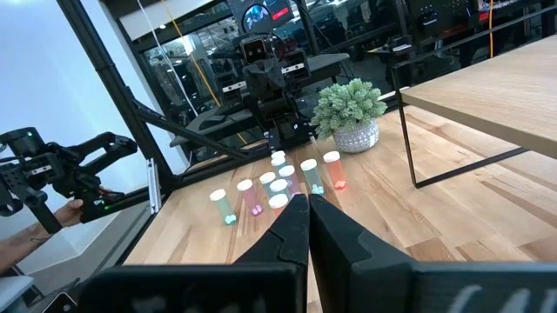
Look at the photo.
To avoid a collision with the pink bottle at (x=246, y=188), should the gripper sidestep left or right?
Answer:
right
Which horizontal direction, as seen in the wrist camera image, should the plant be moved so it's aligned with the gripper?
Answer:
left
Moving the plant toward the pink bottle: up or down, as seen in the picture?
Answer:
down
